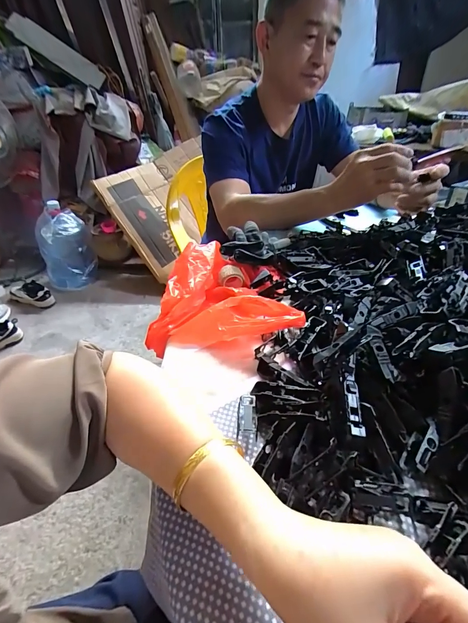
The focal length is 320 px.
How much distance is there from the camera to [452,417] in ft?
0.881

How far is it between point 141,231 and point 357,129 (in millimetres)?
1477

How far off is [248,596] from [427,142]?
2370mm

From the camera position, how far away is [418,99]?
2.127 metres

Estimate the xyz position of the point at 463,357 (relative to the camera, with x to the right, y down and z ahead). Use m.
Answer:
(0.214, 0.043, 0.299)

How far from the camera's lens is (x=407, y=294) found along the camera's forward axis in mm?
384

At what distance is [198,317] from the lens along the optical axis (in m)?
0.400

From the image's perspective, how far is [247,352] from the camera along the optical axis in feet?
1.228

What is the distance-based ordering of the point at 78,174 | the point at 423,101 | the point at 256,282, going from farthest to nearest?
the point at 78,174
the point at 423,101
the point at 256,282

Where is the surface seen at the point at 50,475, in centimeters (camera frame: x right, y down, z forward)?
(-12.7, 11.3, 22.1)

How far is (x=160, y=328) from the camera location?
411 millimetres

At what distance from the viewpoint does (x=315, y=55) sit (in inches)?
28.69

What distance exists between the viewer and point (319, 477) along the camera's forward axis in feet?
0.797

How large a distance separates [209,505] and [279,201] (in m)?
0.609

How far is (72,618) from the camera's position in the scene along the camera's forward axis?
0.353m

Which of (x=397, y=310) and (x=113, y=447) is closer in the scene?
(x=113, y=447)

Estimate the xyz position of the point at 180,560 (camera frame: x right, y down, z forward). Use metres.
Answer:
(-0.037, 0.171, 0.220)

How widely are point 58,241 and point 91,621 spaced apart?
2.040 m

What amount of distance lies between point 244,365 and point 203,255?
0.188 meters

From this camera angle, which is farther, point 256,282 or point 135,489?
point 135,489

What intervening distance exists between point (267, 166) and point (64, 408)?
91.8 cm

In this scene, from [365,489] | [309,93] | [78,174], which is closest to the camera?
[365,489]

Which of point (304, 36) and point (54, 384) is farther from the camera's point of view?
point (304, 36)
